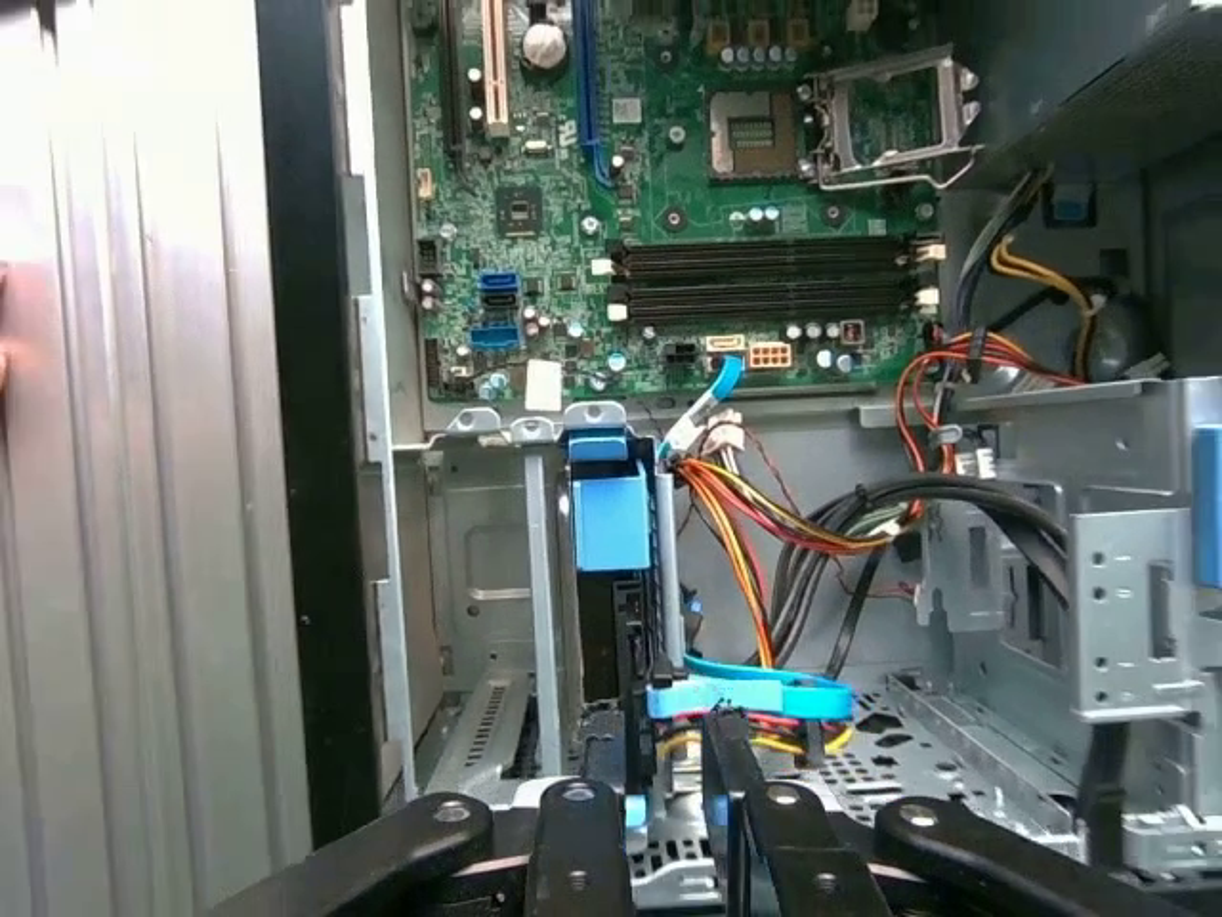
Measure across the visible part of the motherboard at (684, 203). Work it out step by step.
Real size ~ 24.7 cm
Edge pixels: (413, 203), (936, 203)
Apparent size = 936 - 413 = 523 px
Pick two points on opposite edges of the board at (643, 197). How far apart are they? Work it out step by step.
Real size ~ 24.4 cm
Edge pixels: (412, 202), (930, 192)
Apparent size = sqrt((930 - 412)**2 + (202 - 192)**2) = 518 px
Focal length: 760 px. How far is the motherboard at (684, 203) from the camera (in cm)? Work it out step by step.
Depth = focal length * real size / apparent size = 760 * 24.7 / 523 = 35.9 cm
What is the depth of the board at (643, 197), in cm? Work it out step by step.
Depth = focal length * real size / apparent size = 760 * 24.4 / 518 = 35.8 cm
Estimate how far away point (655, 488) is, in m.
0.23
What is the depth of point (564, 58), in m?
0.35
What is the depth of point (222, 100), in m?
0.36
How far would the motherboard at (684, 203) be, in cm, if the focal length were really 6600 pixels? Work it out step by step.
Depth = focal length * real size / apparent size = 6600 * 24.7 / 523 = 311.7 cm
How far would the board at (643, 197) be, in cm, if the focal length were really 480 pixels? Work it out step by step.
Depth = focal length * real size / apparent size = 480 * 24.4 / 518 = 22.6 cm
